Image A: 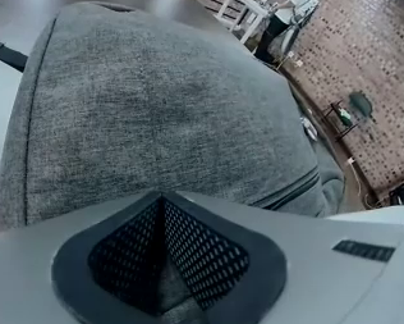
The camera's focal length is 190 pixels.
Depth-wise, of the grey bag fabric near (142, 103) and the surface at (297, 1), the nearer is the grey bag fabric near (142, 103).
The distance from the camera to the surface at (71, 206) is 0.099m.
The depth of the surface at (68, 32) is 0.101m.
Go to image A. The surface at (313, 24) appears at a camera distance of 2.758m.
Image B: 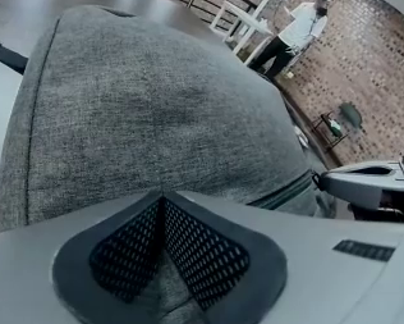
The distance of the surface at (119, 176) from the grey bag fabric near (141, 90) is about 0.060m.
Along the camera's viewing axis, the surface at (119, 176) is 0.099m out.
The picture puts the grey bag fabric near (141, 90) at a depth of 0.120m.
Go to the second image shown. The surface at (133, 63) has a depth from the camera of 0.121m.
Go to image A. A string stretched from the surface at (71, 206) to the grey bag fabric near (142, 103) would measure 0.076m.
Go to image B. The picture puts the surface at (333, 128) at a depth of 2.917m.
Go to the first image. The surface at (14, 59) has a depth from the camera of 0.153m.
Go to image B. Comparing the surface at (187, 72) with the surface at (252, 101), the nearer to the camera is the surface at (187, 72).
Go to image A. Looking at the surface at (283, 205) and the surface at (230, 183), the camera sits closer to the surface at (230, 183).
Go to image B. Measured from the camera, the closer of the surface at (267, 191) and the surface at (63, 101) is the surface at (63, 101).
